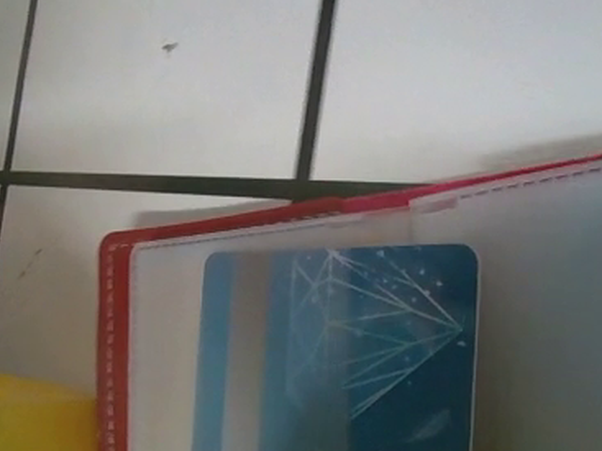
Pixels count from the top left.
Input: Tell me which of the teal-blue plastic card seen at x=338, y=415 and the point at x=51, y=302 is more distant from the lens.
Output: the point at x=51, y=302
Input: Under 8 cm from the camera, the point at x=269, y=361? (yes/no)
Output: no
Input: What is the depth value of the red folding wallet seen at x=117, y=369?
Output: 14.1 cm
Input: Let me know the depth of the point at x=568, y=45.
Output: 10.3 cm
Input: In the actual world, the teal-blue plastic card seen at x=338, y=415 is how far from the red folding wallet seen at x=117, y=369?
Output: 6.6 cm
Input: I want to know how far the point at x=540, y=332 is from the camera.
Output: 9.6 cm
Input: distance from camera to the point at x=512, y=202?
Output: 10.2 cm
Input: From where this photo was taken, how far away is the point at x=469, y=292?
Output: 8.9 cm
